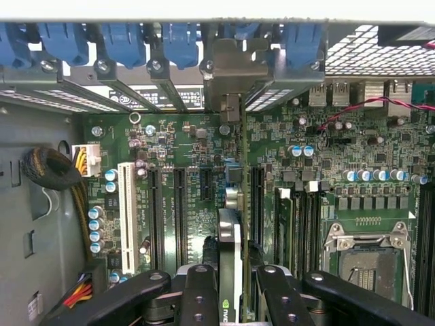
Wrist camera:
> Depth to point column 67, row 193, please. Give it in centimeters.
around 19.7 centimeters
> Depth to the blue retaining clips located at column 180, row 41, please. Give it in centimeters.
around 8.9 centimeters
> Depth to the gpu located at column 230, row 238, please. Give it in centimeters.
around 13.1 centimeters
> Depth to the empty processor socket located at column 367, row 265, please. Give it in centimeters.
around 22.5 centimeters
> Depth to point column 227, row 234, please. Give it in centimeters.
around 13.3 centimeters
